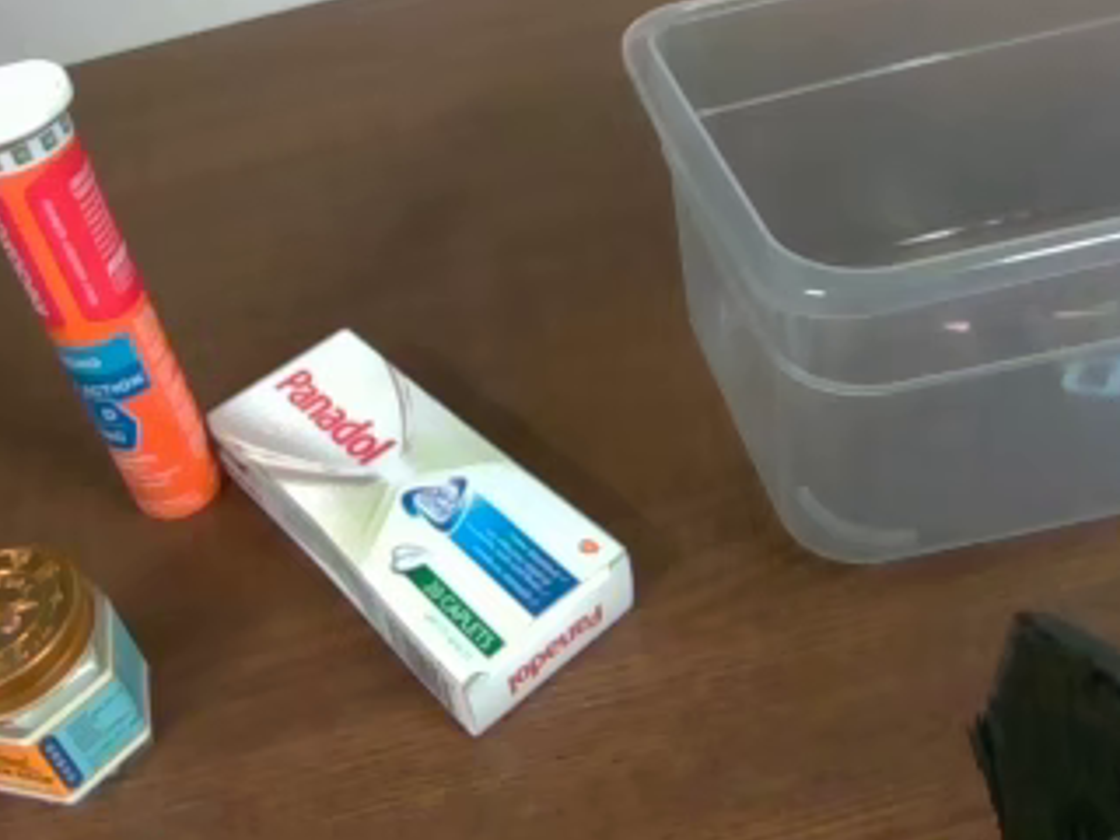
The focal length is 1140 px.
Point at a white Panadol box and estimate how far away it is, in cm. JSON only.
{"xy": [481, 572], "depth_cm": 26.7}
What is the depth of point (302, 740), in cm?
26.9
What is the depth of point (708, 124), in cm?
31.6
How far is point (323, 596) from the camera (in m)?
0.301
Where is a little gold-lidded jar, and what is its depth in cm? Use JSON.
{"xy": [29, 659], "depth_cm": 24.3}
